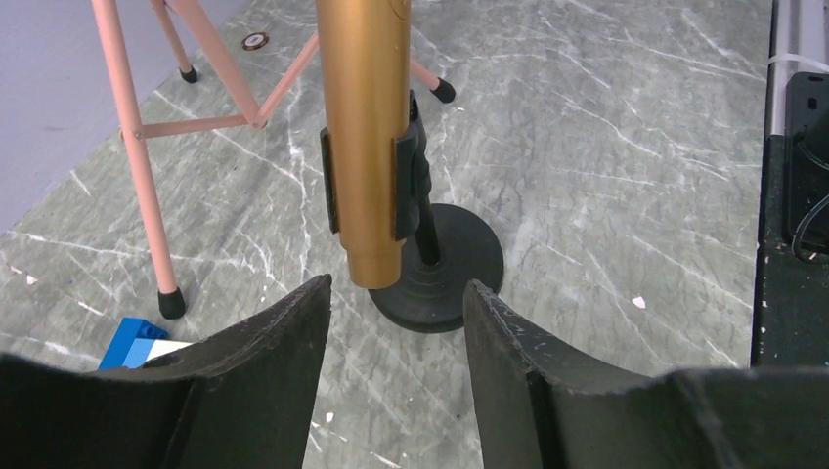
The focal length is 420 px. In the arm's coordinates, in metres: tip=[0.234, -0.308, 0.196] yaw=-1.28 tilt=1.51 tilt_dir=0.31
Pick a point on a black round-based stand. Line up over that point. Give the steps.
Black round-based stand: at (421, 302)
Going straight down, the gripper lands at: (448, 411)
Offset right in the picture ≈ -0.016 m
Offset up in the picture ≈ 0.078 m
Picture right, in the arm's axes = (cos(yaw), sin(yaw)) = (cos(-1.28), sin(-1.28)) = (0.287, -0.958)
Picture up, in the arm's axes = (-sin(yaw), cos(yaw)) = (0.958, 0.287)
Move = offset right × picture right + offset up × picture up = -0.016 × (0.287, -0.958) + 0.078 × (0.958, 0.287) = (0.070, 0.038) m
New position = tip + move = (0.234, -0.308) + (0.070, 0.038) = (0.304, -0.270) m
Length of the move = √(0.070² + 0.038²) = 0.080 m
Lined up to begin with (within 0.02 m)? 0.080 ≥ 0.02, so no
